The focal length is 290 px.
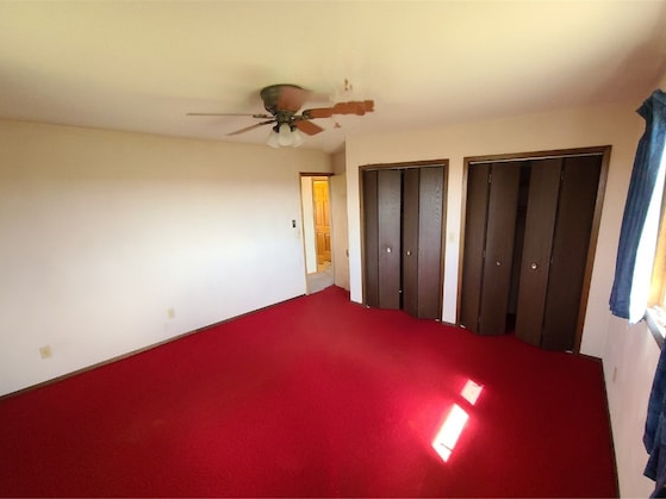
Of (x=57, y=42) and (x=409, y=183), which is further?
(x=409, y=183)

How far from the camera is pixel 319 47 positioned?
131 centimetres

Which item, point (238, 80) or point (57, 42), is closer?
point (57, 42)

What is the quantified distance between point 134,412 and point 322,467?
5.00 feet

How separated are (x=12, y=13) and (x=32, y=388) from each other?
2886 mm

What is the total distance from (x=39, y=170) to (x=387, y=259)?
3363 millimetres

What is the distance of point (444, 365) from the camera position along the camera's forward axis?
8.33ft

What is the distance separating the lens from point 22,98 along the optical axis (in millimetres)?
1874

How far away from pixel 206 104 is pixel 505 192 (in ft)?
8.78

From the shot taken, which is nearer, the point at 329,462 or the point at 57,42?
the point at 57,42

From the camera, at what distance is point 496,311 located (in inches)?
116

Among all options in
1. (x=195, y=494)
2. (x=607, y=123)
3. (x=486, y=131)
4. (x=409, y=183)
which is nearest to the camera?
(x=195, y=494)

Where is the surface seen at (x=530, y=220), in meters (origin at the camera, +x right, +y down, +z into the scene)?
(1.86, -0.27, 2.56)

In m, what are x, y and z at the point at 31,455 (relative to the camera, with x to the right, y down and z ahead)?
(-1.89, 1.30, 1.94)

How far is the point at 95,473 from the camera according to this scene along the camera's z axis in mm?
1790

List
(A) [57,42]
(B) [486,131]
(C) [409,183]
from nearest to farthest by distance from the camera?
(A) [57,42] → (B) [486,131] → (C) [409,183]

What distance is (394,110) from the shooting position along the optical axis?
2.29 m

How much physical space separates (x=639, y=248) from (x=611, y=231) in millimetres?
1199

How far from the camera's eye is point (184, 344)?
320 centimetres

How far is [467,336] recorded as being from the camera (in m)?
3.01

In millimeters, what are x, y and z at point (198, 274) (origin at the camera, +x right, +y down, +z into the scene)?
(-1540, 290, 3435)

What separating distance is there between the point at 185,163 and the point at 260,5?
2.54m

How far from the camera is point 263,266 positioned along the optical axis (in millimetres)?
3996
